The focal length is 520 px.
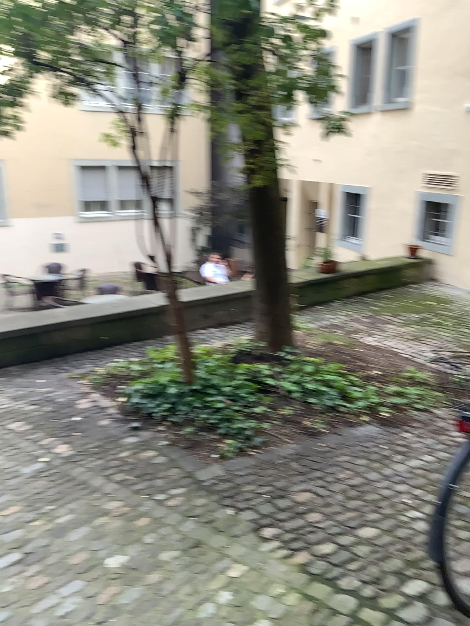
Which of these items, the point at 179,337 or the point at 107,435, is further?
the point at 179,337

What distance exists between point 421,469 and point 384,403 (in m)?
0.94

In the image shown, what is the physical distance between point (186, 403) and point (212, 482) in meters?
0.94

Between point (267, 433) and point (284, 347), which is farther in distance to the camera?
point (284, 347)

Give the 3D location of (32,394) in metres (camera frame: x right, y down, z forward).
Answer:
(-1.68, 0.73, 4.34)

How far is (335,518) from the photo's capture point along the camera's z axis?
2502 mm

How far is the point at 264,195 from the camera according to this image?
156 inches

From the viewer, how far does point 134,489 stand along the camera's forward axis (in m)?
2.81

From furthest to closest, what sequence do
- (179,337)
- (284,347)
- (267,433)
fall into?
1. (284,347)
2. (179,337)
3. (267,433)

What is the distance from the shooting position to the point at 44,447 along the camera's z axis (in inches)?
132

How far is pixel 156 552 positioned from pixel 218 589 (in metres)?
0.36

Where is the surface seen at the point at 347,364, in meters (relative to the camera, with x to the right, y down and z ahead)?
(0.98, 0.50, 4.52)

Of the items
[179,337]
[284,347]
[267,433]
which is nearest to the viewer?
[267,433]

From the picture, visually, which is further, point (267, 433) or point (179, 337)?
point (179, 337)

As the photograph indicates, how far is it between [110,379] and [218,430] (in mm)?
1492

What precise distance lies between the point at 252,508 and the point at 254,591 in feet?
1.90

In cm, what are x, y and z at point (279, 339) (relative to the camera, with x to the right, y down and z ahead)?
(40, 30, 468)

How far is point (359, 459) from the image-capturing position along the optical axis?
3111 millimetres

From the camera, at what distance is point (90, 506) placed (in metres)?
2.66

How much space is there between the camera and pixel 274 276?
442 centimetres

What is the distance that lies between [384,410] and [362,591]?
75.9 inches

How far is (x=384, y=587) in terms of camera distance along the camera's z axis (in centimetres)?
203

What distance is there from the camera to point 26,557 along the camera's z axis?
2275 millimetres
